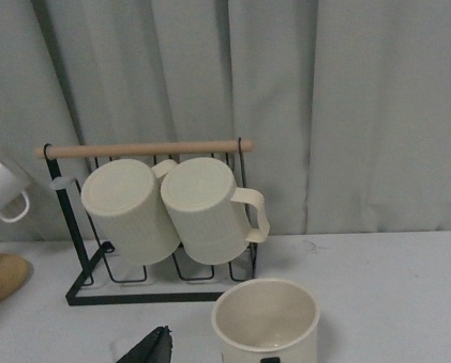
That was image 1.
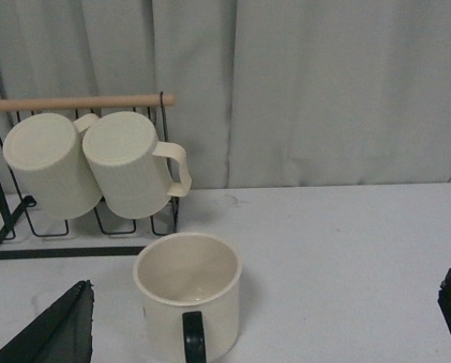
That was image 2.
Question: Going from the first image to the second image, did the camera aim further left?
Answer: no

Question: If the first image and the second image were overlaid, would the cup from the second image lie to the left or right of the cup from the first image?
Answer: left

